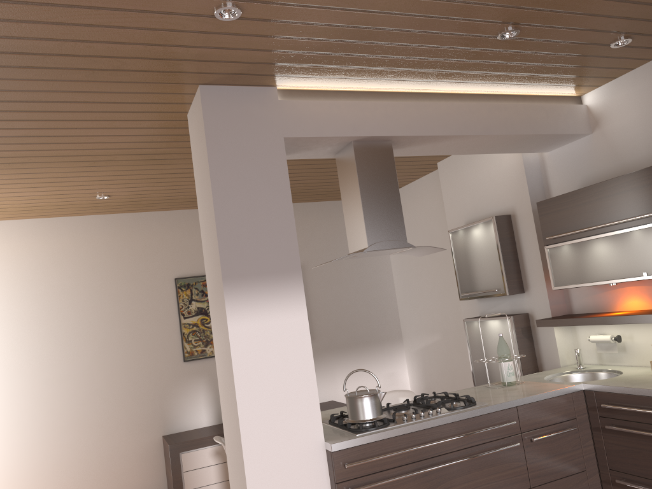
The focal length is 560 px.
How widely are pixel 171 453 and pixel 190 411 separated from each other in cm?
64

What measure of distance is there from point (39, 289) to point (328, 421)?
3.22 meters

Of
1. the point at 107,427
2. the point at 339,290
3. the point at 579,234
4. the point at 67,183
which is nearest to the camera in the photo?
the point at 579,234

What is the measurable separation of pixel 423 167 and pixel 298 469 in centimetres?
329

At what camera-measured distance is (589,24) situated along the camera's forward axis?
271 centimetres

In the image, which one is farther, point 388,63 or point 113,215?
point 113,215

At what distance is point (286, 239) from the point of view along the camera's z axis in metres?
2.81

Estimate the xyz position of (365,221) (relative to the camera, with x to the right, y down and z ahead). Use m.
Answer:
(0.21, -0.12, 3.08)

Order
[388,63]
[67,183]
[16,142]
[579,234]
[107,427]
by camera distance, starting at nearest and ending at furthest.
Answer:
[388,63] < [16,142] < [579,234] < [67,183] < [107,427]

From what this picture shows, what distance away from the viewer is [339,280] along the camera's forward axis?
6.09m

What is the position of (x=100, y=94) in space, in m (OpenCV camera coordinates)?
(-1.09, -0.72, 2.72)

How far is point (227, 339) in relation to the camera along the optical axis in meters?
2.66

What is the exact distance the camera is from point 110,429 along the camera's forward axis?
5.03m

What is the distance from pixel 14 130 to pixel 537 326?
346 centimetres

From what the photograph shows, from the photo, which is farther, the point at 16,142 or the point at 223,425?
the point at 16,142

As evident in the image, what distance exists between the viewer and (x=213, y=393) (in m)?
5.42

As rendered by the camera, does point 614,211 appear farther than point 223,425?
Yes

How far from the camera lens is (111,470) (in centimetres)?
498

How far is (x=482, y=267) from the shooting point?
4401 millimetres

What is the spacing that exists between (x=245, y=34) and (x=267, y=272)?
1.09 metres

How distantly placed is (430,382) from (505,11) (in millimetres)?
4160

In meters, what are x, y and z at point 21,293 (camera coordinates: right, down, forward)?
(-2.67, 0.43, 4.94)

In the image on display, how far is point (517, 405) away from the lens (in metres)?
3.07
